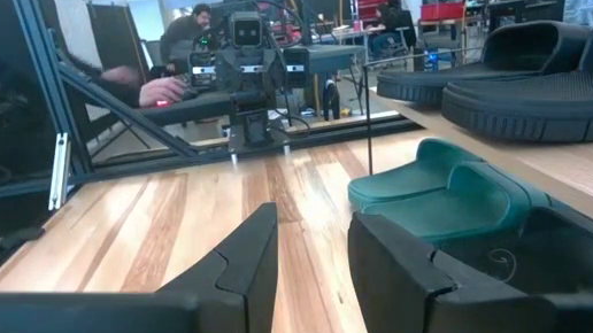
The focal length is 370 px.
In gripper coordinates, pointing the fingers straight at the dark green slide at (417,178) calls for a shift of 6.9in right and 5.8in down.
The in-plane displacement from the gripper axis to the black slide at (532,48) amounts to 9.2in right and 1.0in up.
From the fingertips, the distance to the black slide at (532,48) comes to 14.1in.
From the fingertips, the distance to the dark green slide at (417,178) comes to 16.5in.
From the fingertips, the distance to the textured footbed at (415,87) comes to 10.8in.
